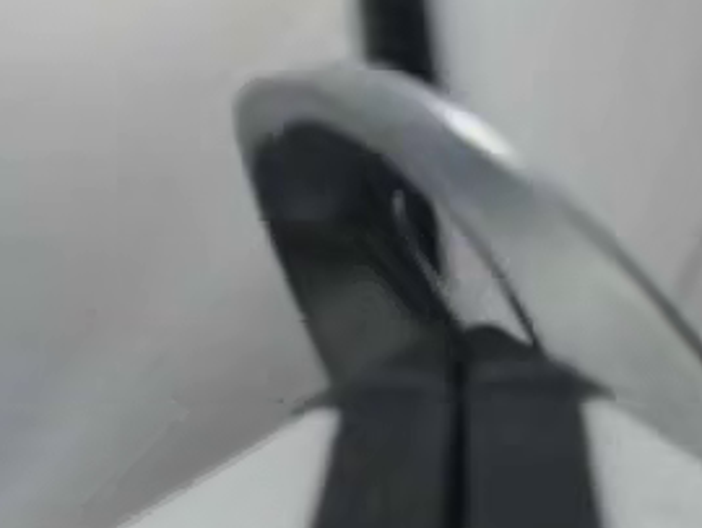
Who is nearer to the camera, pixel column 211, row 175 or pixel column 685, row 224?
pixel column 685, row 224

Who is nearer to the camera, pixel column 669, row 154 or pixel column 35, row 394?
pixel column 669, row 154

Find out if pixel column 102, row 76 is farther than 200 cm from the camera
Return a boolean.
false

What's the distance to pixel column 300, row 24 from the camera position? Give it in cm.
76.9 cm

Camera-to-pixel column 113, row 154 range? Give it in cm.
79.8 cm

